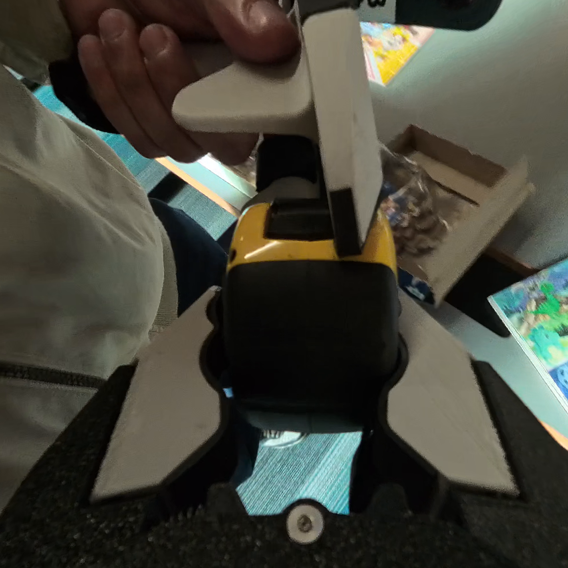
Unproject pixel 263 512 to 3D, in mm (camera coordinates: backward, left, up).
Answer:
(-981, 62, -751)

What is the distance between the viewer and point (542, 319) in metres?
0.38

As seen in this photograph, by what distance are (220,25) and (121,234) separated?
0.612 feet

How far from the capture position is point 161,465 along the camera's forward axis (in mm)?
62

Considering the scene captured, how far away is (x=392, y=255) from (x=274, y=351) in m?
0.04

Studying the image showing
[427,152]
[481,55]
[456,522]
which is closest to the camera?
[456,522]

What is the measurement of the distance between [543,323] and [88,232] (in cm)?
49.0

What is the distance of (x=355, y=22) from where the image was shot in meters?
0.09

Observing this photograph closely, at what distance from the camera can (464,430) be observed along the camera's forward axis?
0.212ft

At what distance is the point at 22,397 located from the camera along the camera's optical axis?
189 millimetres

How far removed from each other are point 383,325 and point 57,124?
0.853 feet

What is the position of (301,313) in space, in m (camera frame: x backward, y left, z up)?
(-0.082, -0.005, -0.008)

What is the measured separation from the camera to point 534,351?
1.202 feet

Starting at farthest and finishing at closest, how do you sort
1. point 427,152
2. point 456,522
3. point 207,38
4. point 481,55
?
point 481,55 > point 427,152 > point 207,38 > point 456,522

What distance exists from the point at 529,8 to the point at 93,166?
81.9 centimetres

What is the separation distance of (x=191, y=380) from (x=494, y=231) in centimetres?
44.7

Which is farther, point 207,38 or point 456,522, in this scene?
point 207,38

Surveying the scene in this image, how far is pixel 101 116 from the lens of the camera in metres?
0.18

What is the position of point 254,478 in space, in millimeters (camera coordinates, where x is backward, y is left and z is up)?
(-1026, 95, -660)

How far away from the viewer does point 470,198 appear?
1.519ft

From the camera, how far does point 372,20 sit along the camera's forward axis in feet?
0.60

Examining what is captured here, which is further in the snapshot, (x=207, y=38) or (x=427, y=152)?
(x=427, y=152)
